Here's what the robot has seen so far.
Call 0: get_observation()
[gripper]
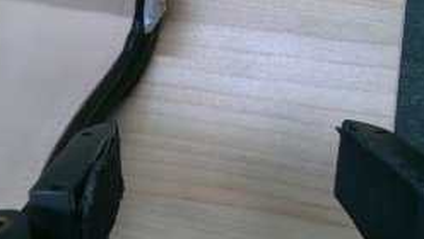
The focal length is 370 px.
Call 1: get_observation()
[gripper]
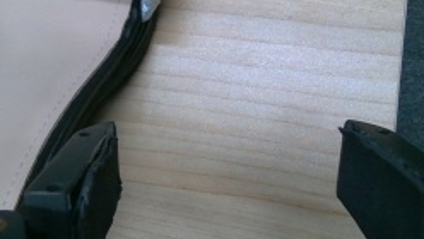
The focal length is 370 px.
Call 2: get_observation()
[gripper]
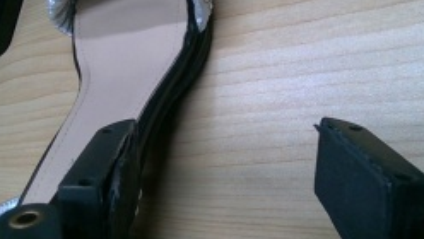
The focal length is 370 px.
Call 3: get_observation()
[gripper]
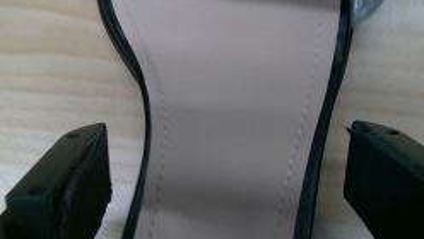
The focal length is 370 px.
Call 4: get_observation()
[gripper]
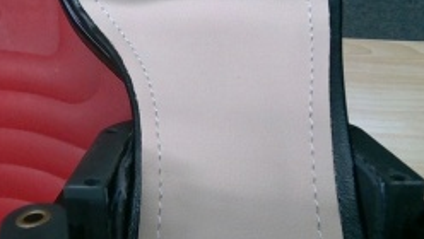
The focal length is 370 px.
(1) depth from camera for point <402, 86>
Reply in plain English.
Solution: It's roughly 529 mm from the lens.
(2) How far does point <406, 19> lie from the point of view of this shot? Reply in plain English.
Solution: Roughly 1246 mm from the viewpoint.
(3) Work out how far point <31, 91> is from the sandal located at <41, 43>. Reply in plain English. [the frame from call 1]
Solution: They're about 25 mm apart.
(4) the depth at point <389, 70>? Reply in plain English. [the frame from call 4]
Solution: Around 537 mm.
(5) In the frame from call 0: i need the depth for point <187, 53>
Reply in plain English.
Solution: Roughly 159 mm from the viewpoint.
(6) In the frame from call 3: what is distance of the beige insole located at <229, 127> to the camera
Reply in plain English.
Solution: Somewhere near 106 mm.
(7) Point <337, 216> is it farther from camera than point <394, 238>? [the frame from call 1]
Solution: yes
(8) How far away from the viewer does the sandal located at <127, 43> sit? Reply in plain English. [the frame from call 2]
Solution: The sandal located at <127, 43> sits about 189 mm away.
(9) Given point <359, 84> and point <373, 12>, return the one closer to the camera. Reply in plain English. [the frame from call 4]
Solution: Point <359, 84> is nearer.
